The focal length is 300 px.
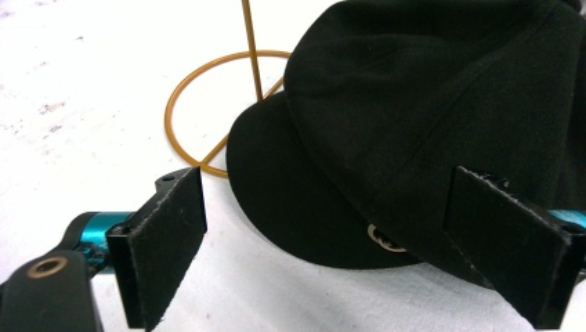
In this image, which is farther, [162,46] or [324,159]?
[162,46]

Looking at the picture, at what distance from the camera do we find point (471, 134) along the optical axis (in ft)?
0.435

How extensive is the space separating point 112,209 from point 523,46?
255 millimetres

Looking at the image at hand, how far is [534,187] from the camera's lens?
113 millimetres

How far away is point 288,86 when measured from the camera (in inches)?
7.02

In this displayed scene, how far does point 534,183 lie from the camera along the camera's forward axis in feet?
0.375

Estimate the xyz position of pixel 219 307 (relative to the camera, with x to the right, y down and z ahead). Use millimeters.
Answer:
(-41, 79, 165)

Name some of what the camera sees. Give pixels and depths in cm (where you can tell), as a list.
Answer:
- thin upright rod [252, 47]: 22.1 cm
- small pale emblem [383, 237]
- round base ring [208, 109]

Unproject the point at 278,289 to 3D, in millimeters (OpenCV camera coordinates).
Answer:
(-8, 71, 171)

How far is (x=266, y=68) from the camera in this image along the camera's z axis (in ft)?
0.970

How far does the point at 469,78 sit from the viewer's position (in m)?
0.142

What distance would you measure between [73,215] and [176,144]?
0.269 feet

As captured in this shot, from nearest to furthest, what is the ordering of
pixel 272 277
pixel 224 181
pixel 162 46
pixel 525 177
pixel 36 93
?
1. pixel 525 177
2. pixel 272 277
3. pixel 224 181
4. pixel 36 93
5. pixel 162 46

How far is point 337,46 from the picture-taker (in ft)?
0.608

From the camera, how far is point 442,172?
129 mm

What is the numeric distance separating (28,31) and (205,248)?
0.358 metres

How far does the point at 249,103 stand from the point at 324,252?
15.0cm

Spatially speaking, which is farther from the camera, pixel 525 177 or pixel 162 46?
pixel 162 46
